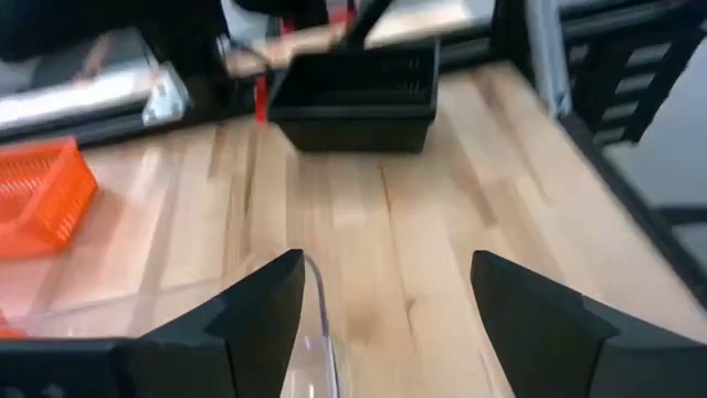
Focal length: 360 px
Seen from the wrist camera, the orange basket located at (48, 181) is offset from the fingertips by 29.7 cm to the left.
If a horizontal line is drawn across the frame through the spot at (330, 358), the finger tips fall above it.
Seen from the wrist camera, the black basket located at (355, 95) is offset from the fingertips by 1.3 cm to the left.
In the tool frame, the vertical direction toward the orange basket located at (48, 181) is down.
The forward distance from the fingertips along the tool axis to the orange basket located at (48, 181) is 21.7 cm.
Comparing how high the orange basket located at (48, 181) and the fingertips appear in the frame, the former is higher.
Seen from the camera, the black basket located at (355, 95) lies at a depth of 40.8 cm.
